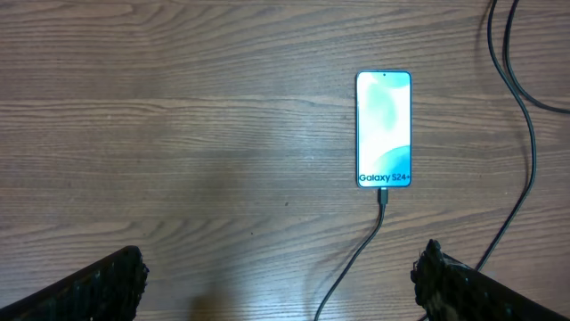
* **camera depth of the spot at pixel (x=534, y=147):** 40.4 cm
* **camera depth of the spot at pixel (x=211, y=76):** 38.3 cm
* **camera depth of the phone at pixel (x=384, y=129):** 39.5 cm
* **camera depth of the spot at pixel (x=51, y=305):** 6.0 cm
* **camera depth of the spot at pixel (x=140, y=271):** 9.5 cm
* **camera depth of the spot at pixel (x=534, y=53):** 41.3 cm
